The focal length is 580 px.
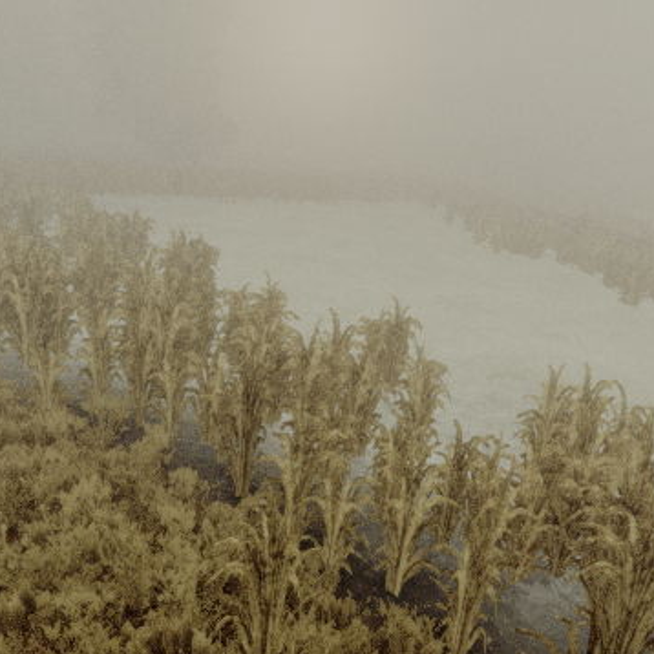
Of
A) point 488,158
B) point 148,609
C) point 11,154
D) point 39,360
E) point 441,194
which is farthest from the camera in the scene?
point 488,158

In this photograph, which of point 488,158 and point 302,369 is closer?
point 302,369

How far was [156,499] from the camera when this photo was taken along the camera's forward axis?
7.12 metres

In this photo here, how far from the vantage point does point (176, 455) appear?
26.6 feet

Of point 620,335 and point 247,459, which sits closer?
point 247,459

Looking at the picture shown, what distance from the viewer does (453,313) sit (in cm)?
1752

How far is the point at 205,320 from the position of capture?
10327mm

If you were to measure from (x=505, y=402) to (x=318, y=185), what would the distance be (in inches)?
1160

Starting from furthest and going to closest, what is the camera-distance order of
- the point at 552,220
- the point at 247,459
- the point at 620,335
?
the point at 552,220 → the point at 620,335 → the point at 247,459

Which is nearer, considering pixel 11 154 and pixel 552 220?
pixel 552 220

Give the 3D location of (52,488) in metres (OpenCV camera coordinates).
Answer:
(-3.11, 1.81, 6.59)

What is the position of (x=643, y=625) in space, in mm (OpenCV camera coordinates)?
(2537, 2383, 4852)

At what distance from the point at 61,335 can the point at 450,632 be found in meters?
8.45

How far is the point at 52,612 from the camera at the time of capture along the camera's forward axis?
4956 mm

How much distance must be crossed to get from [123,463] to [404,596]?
12.6 ft

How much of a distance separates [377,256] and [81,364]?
1573cm

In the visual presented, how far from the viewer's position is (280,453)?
8509 mm

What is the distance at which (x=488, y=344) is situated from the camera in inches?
590
